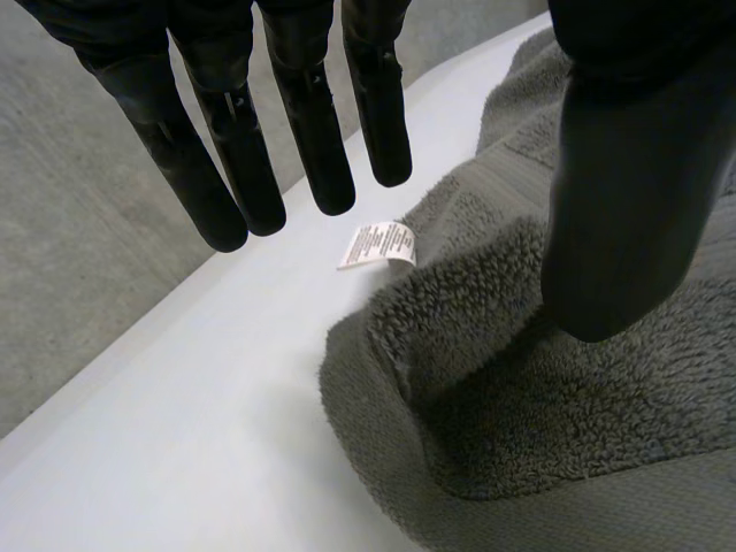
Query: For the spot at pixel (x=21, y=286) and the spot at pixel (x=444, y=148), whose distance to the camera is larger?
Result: spot at pixel (x=21, y=286)
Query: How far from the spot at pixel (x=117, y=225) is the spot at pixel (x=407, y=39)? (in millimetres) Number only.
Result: 646
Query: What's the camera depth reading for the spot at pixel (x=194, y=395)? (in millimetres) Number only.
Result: 293
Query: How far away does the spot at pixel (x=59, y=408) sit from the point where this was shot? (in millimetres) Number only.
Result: 479
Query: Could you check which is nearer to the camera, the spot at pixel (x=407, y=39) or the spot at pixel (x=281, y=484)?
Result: spot at pixel (x=281, y=484)
